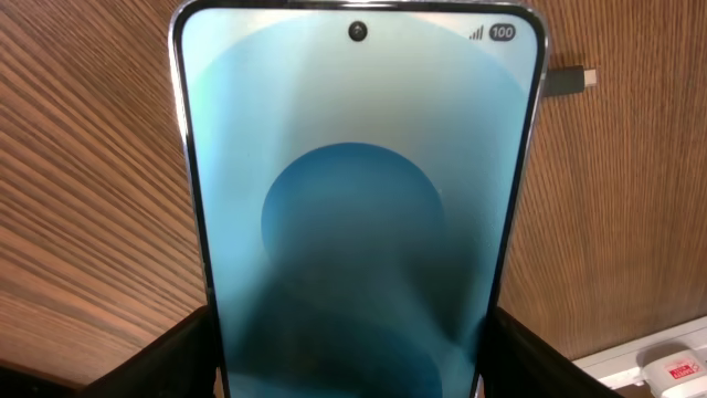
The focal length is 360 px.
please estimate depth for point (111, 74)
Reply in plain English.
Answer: That's 14.2 cm.
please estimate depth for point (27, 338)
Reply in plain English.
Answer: That's 23.6 cm.
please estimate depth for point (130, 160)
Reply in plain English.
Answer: That's 16.7 cm.
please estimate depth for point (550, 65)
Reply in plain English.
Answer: That's 16.5 cm.
